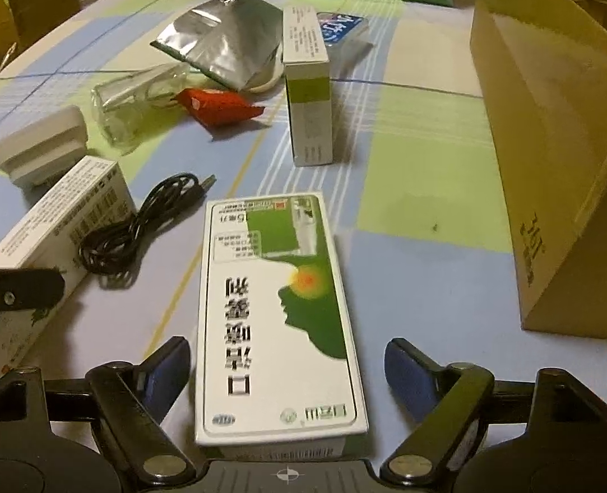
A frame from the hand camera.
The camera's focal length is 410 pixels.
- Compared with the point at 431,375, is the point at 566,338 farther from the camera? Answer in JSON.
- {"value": true}
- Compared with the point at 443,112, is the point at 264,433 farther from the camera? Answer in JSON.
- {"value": false}
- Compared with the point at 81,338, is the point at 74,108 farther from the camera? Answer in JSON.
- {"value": true}
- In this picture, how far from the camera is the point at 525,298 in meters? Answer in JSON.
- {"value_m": 0.167}
